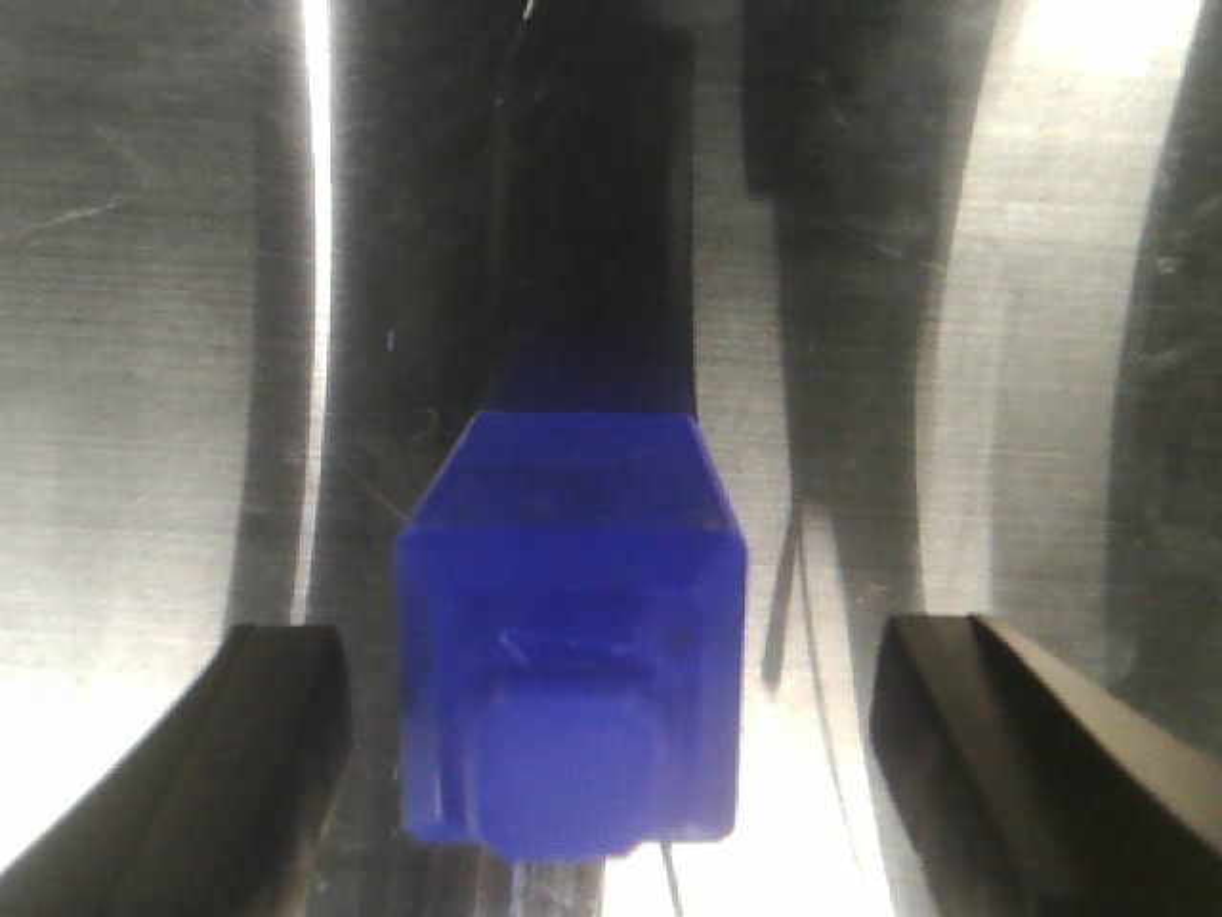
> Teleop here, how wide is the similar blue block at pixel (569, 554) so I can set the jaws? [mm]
44 millimetres
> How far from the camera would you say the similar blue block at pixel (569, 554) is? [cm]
12.0 centimetres
